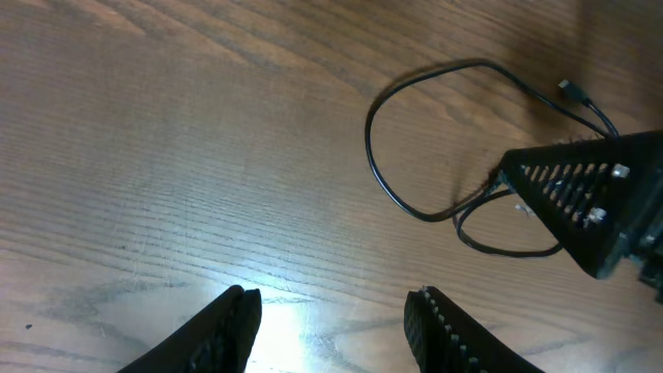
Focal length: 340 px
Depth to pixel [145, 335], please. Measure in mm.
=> 276
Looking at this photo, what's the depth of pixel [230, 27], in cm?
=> 24.8
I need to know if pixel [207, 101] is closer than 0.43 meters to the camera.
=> yes
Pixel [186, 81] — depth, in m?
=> 0.249
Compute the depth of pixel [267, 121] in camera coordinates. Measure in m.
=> 0.265
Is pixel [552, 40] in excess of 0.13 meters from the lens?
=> yes
